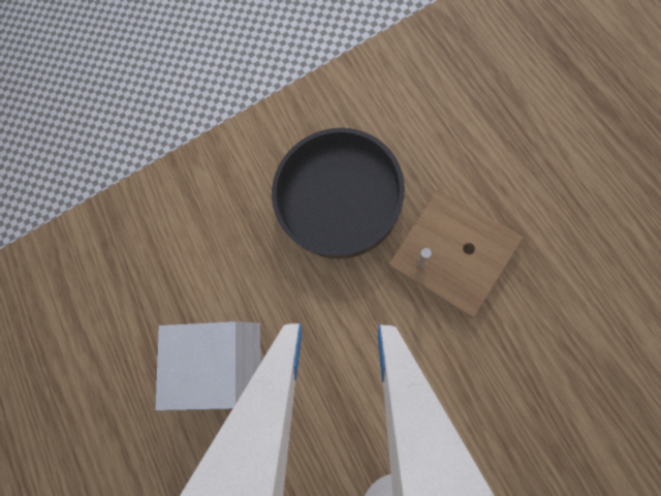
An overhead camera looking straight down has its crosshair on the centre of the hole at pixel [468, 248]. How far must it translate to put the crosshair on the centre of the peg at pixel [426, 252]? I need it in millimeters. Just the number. 35
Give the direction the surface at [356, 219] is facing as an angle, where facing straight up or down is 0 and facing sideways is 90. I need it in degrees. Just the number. 0
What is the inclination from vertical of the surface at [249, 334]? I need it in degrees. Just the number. 0
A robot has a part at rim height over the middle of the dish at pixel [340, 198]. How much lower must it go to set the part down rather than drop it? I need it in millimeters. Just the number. 16
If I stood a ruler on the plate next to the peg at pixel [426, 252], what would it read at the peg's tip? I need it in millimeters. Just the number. 42
